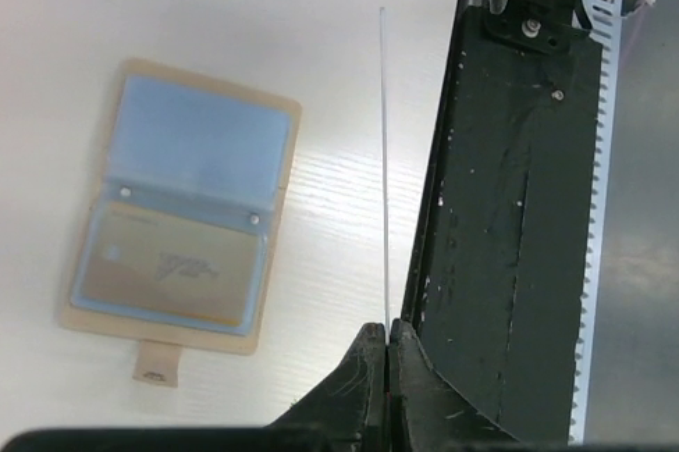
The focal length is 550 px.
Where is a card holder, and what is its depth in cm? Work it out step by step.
Position in the image: (176, 252)
Opposite edges: (156, 341), (216, 80)
Apparent size = sqrt((216 - 156)**2 + (341 - 80)**2) = 268 px
Actual size ~ 16.0 cm
Distance from the camera = focal length * actual size / apparent size = 550 * 16.0 / 268 = 32.8 cm
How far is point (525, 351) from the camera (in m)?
0.365
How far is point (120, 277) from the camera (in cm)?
29.7
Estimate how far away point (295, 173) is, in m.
0.338
